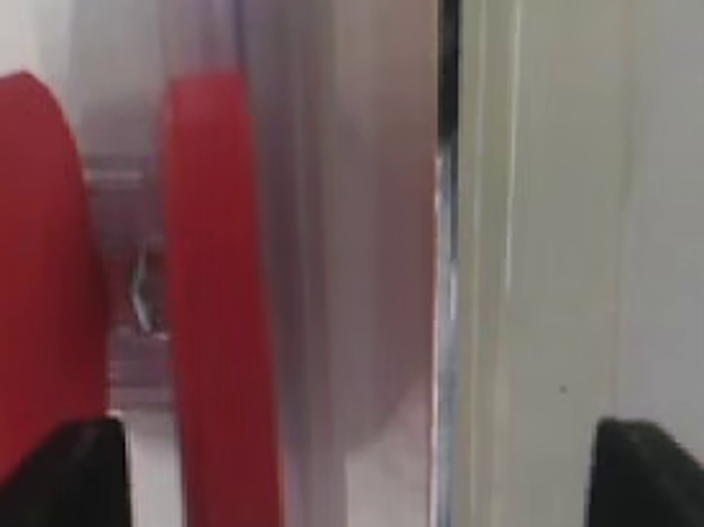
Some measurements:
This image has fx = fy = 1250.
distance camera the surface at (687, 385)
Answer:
About 19 cm.
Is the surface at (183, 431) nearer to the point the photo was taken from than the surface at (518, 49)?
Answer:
Yep.
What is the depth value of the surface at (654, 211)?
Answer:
Its depth is about 17 cm.
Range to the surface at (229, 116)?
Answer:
Close to 11 cm.
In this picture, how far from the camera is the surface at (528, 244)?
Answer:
It's about 18 cm away.
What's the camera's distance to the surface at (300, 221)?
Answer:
17 cm from the camera.
